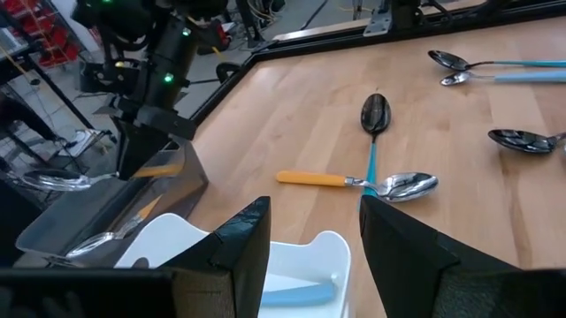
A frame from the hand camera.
side shift to align with the black-bowled spoon at (519,140) (centimeters): right: 22.8
remaining stroke from the jaw tips to the orange handle at (287,177) (centimeters): 24.8
the orange handle at (287,177) offset left or right of the fingertips (centimeters): left: 0.8
the black-bowled spoon at (519,140) range from camera (centimeters): 28.9
